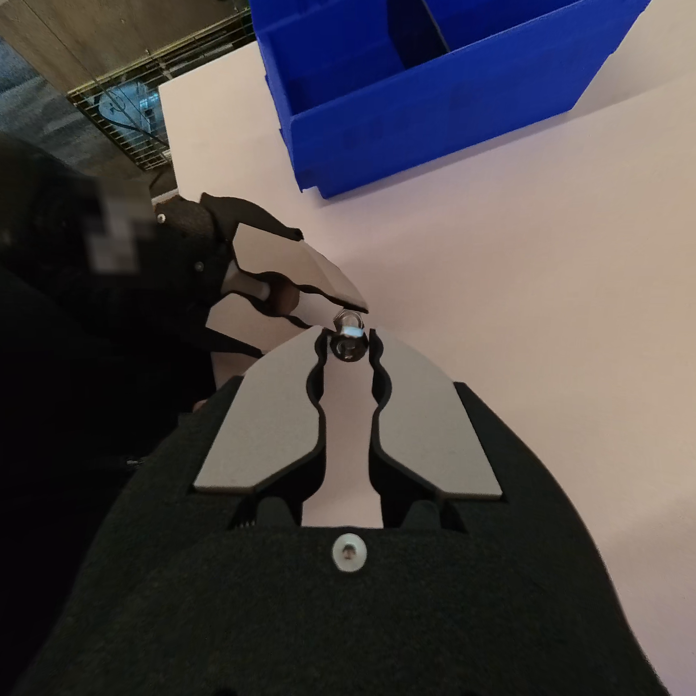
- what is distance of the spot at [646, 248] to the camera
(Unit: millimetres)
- 249 mm.
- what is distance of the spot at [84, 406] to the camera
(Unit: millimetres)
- 215 mm.
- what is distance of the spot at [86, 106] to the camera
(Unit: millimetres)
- 1054 mm.
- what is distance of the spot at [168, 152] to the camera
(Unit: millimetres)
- 1274 mm.
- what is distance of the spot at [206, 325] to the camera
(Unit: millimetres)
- 179 mm.
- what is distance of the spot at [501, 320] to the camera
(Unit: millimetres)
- 257 mm.
